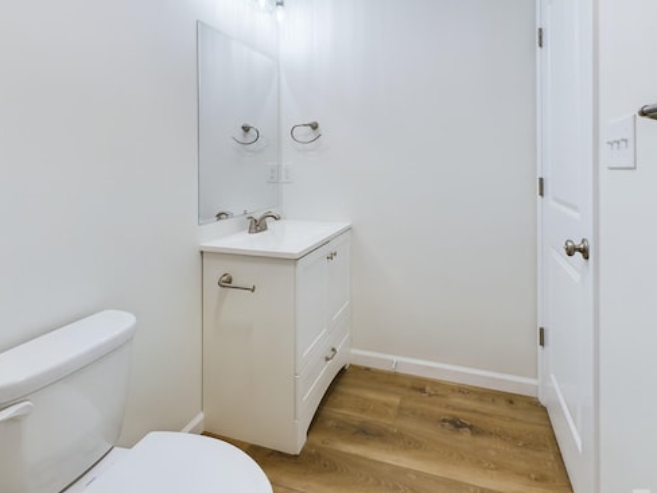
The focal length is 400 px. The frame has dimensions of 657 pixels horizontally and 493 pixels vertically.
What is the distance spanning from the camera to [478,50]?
6.81ft

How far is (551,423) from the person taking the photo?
6.11 feet

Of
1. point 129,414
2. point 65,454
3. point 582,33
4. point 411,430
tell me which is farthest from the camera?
point 411,430

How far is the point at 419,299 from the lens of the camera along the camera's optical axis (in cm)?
232

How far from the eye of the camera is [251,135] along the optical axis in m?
2.18

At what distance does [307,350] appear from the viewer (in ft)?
5.83

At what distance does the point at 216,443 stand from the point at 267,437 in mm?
674

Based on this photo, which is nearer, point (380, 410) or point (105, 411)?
point (105, 411)

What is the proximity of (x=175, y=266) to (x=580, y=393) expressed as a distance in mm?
1541

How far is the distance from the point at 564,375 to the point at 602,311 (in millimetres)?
575

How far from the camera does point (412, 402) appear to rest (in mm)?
2100

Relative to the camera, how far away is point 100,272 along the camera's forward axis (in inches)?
51.3

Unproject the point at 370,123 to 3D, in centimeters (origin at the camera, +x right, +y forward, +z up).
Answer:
(25, 230, 71)

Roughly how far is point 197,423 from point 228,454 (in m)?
0.80

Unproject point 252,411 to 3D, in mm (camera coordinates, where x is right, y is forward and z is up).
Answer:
(-328, 1768, -715)

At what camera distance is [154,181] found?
151 centimetres

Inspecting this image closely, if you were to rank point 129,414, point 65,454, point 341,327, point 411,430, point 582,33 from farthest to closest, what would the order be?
point 341,327 → point 411,430 → point 129,414 → point 582,33 → point 65,454

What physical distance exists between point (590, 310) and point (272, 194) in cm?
175

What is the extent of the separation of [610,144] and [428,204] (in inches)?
48.4

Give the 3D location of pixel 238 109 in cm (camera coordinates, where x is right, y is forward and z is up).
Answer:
(-45, 206, 69)

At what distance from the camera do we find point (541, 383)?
6.62 ft

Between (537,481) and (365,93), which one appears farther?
(365,93)

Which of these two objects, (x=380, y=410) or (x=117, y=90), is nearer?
(x=117, y=90)
